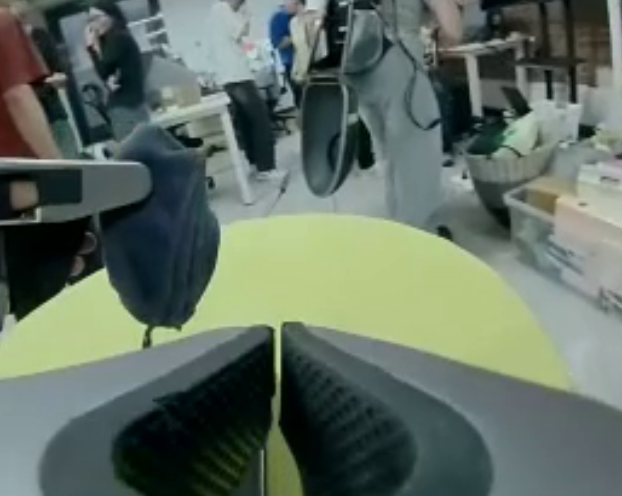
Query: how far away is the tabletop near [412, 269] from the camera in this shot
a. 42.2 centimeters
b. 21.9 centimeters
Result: a
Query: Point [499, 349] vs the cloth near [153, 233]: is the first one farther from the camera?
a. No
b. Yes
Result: b
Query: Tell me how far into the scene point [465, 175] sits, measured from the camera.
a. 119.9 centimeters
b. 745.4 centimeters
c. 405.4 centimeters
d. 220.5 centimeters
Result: d
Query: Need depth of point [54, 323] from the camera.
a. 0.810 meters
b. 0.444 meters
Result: b
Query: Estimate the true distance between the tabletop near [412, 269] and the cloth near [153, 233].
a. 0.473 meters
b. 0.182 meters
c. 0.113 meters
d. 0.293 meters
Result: d
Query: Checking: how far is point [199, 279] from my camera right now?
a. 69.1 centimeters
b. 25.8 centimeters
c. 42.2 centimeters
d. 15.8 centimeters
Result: b
